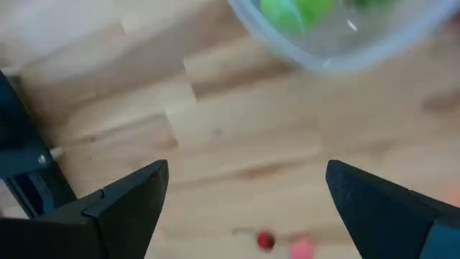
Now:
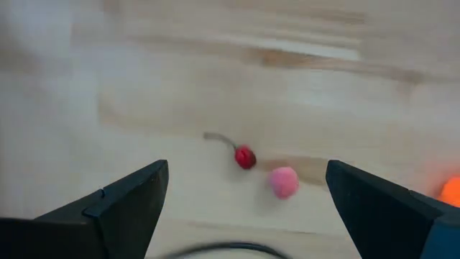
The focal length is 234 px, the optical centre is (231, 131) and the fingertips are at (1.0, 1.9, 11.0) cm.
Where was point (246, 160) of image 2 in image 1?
[267, 242]
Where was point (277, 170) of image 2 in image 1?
[296, 242]
